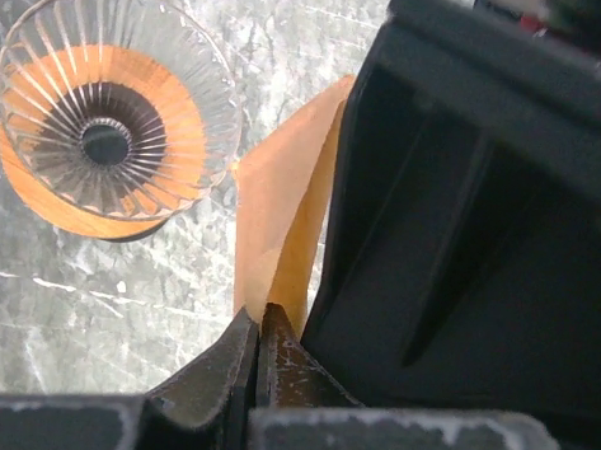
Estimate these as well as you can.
The estimated depth of pixel (445,62) from the camera is 6.5 centimeters.
The estimated depth of pixel (343,0) from the camera is 46.1 centimeters.
The estimated depth of pixel (390,52) from the camera is 7.1 centimeters.
The estimated depth of pixel (179,33) from the camera is 22.7 centimeters.
The estimated depth of pixel (92,361) from the camera is 37.1 centimeters.
